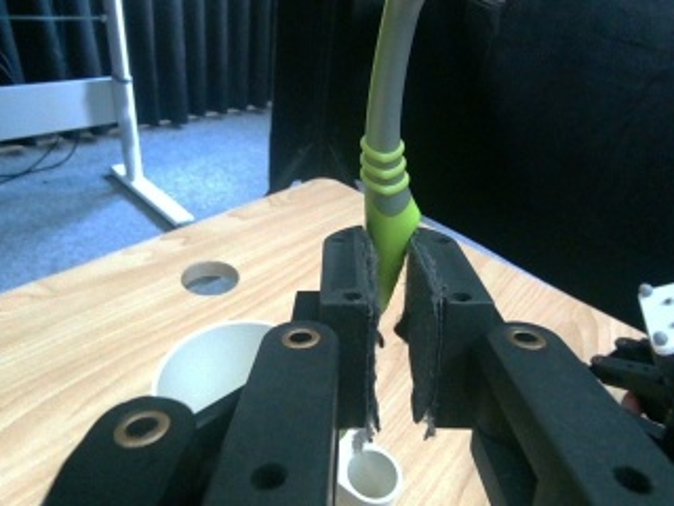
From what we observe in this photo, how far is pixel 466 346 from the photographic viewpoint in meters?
0.079

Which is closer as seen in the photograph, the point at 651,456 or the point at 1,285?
the point at 651,456

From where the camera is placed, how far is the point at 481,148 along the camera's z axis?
123.1 centimetres

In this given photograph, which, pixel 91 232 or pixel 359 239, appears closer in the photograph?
pixel 359 239

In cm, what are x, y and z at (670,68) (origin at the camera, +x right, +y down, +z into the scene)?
(69.0, -38.1, 92.8)

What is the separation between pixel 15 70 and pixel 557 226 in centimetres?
194.6

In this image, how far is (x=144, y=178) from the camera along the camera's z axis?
5.581 feet

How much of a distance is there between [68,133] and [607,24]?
2085mm

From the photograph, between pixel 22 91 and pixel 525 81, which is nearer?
pixel 525 81

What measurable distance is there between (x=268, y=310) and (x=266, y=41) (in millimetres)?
2448

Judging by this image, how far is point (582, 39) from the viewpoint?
1000 millimetres

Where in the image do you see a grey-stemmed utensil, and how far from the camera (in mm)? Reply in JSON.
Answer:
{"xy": [386, 159], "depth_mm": 95}

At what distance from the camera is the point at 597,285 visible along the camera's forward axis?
116.3 cm

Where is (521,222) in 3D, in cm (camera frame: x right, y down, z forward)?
(50.0, -8.3, 123.3)

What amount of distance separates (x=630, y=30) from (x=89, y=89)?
151.9 cm

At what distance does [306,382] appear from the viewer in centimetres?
6.3

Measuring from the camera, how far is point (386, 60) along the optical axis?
0.088 metres

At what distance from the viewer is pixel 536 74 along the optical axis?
1084 mm
